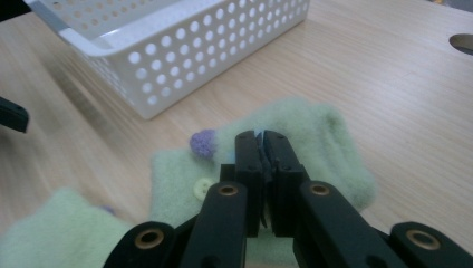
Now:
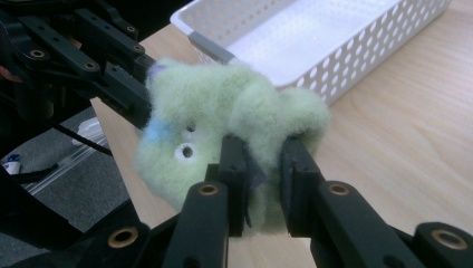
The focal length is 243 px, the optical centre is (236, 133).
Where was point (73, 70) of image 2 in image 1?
moved
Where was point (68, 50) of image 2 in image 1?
out of view
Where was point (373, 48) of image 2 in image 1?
[230, 37]
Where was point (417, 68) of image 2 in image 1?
[275, 63]
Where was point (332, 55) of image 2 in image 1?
[171, 32]
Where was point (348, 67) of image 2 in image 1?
[202, 52]
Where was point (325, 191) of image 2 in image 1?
on the gripper
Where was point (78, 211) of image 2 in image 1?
out of view
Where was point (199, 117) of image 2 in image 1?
out of view
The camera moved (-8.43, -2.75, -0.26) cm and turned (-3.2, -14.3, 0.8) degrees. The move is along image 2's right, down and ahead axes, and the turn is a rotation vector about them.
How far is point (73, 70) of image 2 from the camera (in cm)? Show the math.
Match in image 1: it moved, so can't triangulate
Depth by eye ≈ 12.7 cm
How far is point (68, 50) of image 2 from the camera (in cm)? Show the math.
Match in image 1: out of view, so can't triangulate
Depth by eye ≈ 12.8 cm
